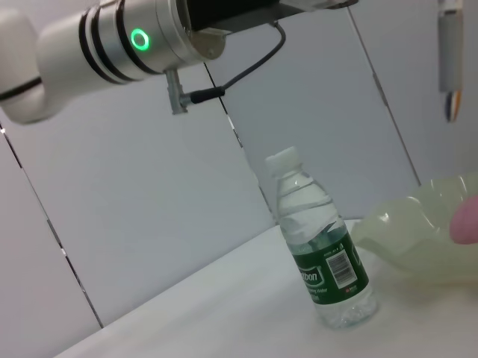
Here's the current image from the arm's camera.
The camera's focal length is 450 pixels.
the bottle, width
In mm, please. Just the number. 56
how long the bottle is? In mm, please. Just the number. 174
What's the camera depth reading for the bottle? In mm, please. Just the number. 414
